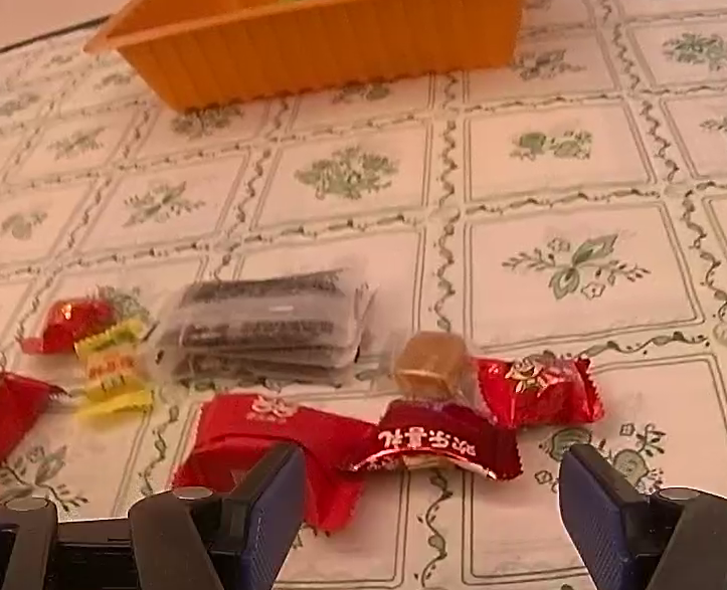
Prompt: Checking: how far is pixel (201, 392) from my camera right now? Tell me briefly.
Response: The distance from the camera to pixel (201, 392) is 28.1 cm.

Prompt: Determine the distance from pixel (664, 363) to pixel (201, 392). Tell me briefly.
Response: Taking depth into account, pixel (664, 363) and pixel (201, 392) are 16.8 cm apart.

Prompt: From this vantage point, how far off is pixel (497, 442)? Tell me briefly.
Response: Pixel (497, 442) is at a depth of 21.6 cm.

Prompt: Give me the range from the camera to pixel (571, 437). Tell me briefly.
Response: In camera coordinates, pixel (571, 437) has a depth of 22.6 cm.

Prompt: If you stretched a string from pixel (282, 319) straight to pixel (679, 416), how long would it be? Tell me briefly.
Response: The distance from pixel (282, 319) to pixel (679, 416) is 14.0 cm.

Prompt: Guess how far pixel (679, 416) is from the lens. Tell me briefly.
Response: From the lens, pixel (679, 416) is about 22.0 cm away.

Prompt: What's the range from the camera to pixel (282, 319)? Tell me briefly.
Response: In camera coordinates, pixel (282, 319) has a depth of 26.8 cm.

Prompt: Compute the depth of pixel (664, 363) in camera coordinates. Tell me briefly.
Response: Pixel (664, 363) sits 23.7 cm from the camera.

